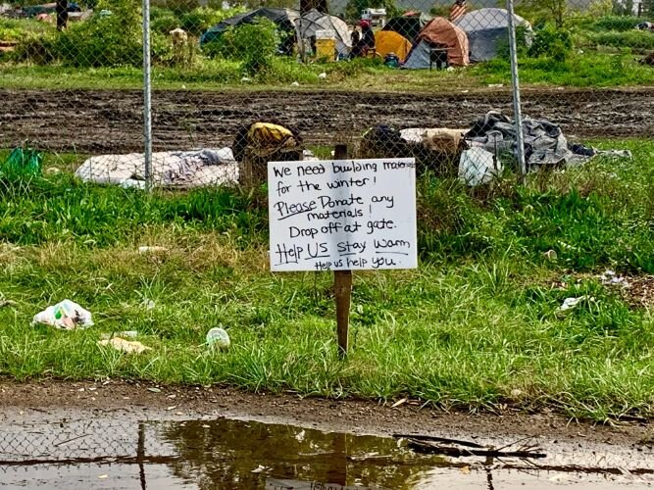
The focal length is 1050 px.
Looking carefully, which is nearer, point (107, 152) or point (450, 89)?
point (107, 152)

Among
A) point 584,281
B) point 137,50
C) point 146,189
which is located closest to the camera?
point 584,281

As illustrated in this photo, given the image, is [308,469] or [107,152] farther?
[107,152]

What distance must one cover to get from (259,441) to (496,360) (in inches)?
60.0

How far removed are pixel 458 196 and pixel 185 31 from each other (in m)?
18.2

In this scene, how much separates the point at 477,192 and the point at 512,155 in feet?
3.17

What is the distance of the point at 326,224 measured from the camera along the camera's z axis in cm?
568

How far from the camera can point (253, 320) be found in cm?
654

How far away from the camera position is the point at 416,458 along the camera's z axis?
15.6 feet

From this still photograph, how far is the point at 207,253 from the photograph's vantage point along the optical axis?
292 inches

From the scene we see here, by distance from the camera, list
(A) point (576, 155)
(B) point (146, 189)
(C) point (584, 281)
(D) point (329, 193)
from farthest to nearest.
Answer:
(A) point (576, 155) > (B) point (146, 189) > (C) point (584, 281) > (D) point (329, 193)

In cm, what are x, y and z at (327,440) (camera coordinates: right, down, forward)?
(0, 92, 494)

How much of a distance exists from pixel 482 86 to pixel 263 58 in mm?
4343

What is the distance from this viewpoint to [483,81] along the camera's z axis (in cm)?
2053

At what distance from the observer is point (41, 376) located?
5.65 metres

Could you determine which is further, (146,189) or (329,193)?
(146,189)

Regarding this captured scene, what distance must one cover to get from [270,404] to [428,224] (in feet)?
8.69

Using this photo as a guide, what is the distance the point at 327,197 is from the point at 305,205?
12 cm

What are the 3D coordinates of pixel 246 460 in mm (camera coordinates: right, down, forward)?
(-361, 966, 4699)

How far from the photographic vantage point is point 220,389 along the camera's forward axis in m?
5.54

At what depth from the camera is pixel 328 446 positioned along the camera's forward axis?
487 cm

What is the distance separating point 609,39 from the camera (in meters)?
33.8

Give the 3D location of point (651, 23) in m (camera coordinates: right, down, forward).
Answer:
(14.27, -9.77, 46.03)
